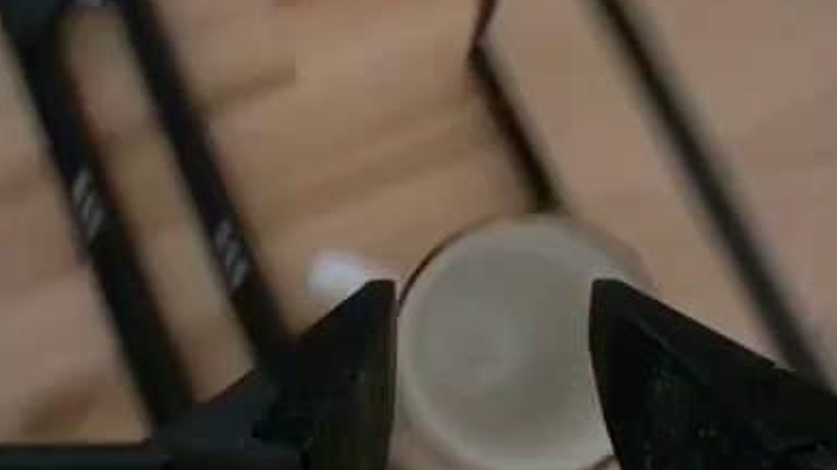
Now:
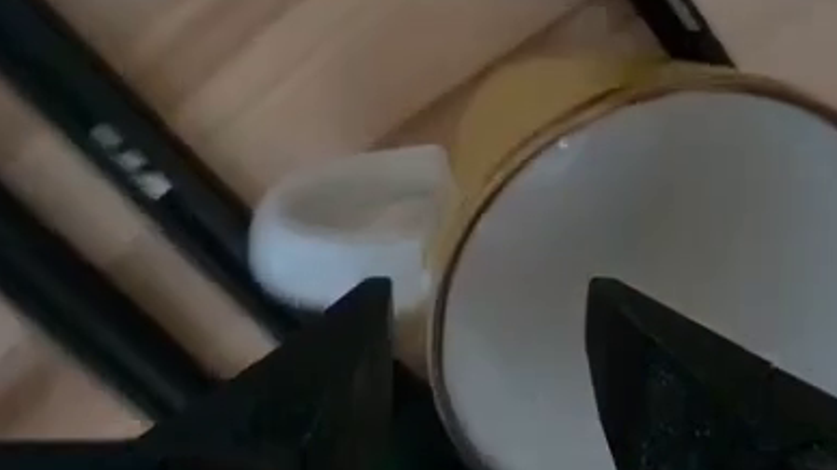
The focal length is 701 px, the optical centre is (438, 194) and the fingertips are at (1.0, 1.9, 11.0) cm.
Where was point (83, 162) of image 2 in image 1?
[200, 250]
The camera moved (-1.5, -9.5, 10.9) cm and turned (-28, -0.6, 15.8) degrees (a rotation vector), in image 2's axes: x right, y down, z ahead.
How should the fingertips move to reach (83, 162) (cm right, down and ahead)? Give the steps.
In image 1: (200, 250)
Lens distortion: small
With the camera's turn undone = (200, 250) rotated by (28, 0.6, -15.8) degrees = (170, -35)
Parallax in y = -35 − 162 = -197 px
Pixels from centre = -35 − 194 = -229 px
Depth = (focal length × move down − pixels from centre × move ahead) / parallax = (701 × (-9.5) − (-229) × 10.9) / (-197) = (-6659.5 − (-2496.1)) / (-197) = -4163.4 / (-197) = 21.1 cm
Right of the camera = (x − centre x) × depth / focal length = (83 − 438) × 21.1 / 701 = -10.7 cm
Down from the camera = (y − centre y) × depth / focal length = (162 − 194) × 21.1 / 701 = -1.0 cm
From the fingertips = (right, down, depth) − fingertips = (-10.7, -1.0, 21.1) − (1.0, 1.9, 11.0) = (-11.7, -2.9, 10.1) cm
Would closing now pinch that exact spot? no
